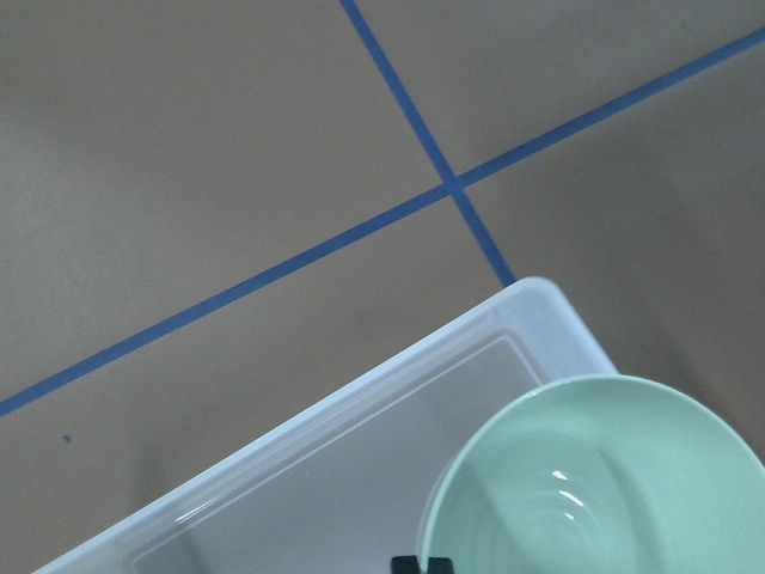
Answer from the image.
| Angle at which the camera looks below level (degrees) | 78 |
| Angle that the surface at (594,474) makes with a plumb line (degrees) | 68 |
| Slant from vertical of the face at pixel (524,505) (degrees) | 76 |
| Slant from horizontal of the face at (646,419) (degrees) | 45 |
